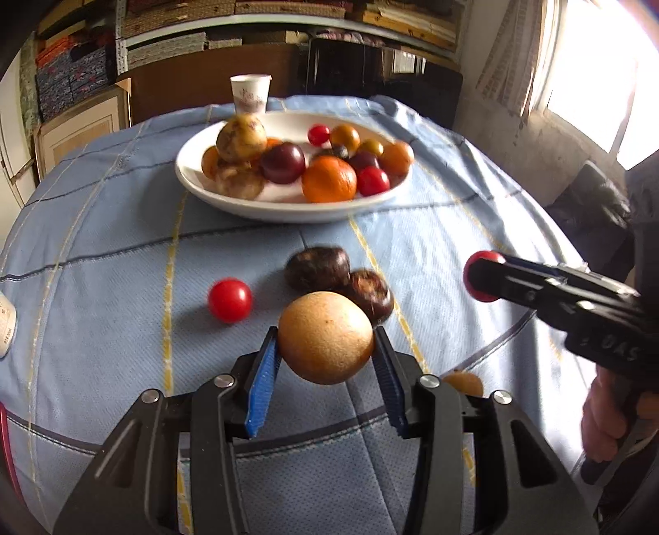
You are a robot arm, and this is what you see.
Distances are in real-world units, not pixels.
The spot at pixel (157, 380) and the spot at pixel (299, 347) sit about 97 millimeters from each other.
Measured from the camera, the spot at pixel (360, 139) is 314 millimeters away.
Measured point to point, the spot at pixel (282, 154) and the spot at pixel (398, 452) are 221 millimeters apart.
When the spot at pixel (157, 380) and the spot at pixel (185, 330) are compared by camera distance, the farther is the spot at pixel (185, 330).
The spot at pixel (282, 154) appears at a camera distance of 183 millimeters.
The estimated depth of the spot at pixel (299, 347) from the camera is 103 millimeters.
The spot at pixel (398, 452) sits 111 millimeters from the camera.
